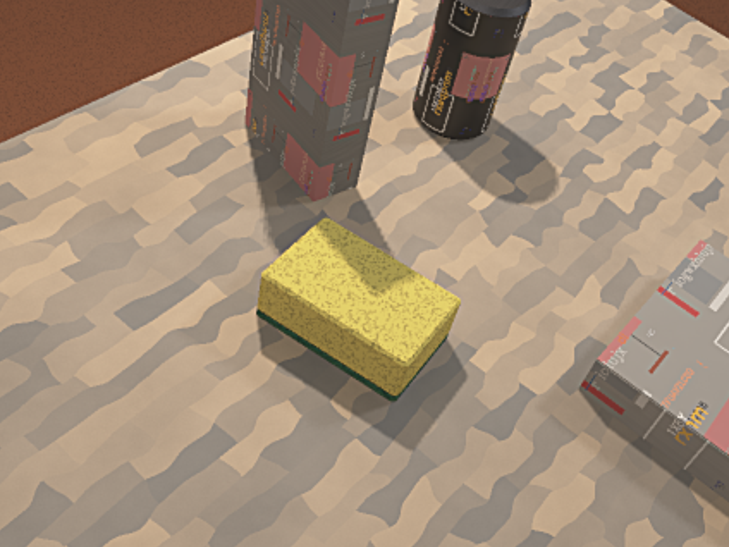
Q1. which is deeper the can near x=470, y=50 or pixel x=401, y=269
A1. From the camera's viewpoint, the farther of the can near x=470, y=50 and pixel x=401, y=269 is the can near x=470, y=50.

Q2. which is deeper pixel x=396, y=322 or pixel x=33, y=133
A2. From the camera's viewpoint, the farther of pixel x=396, y=322 and pixel x=33, y=133 is pixel x=33, y=133.

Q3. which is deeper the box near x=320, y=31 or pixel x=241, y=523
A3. From the camera's viewpoint, the farther of the box near x=320, y=31 and pixel x=241, y=523 is the box near x=320, y=31.

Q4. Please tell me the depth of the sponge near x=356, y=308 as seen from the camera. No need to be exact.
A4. Relative to the camera, the sponge near x=356, y=308 sits at a depth of 54 cm.

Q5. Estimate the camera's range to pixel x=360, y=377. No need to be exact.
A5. Pixel x=360, y=377 sits 55 cm from the camera.

